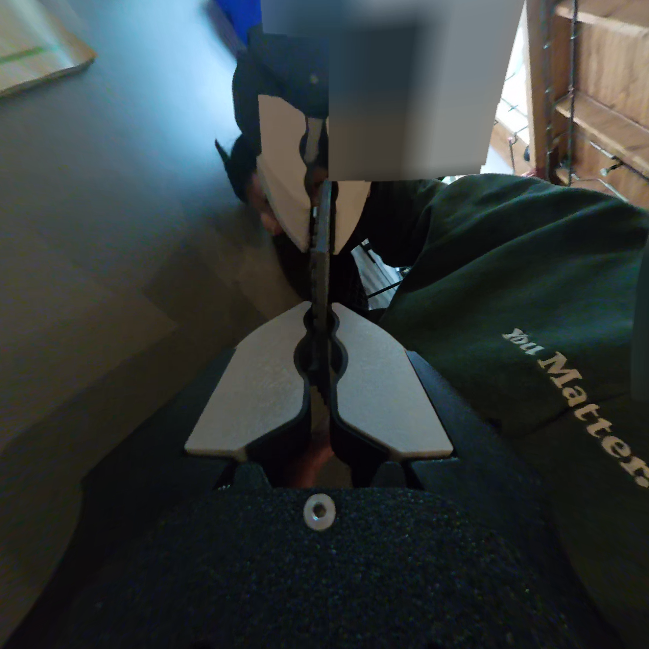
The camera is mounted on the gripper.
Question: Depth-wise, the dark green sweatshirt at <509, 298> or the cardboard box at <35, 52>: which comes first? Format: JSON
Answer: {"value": "cardboard box"}

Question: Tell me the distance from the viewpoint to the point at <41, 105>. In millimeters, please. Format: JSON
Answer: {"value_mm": 133}

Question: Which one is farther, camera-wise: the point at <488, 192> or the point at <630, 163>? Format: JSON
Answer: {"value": "point at <630, 163>"}

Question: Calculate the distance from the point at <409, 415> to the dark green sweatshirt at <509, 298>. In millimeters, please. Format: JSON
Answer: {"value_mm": 256}

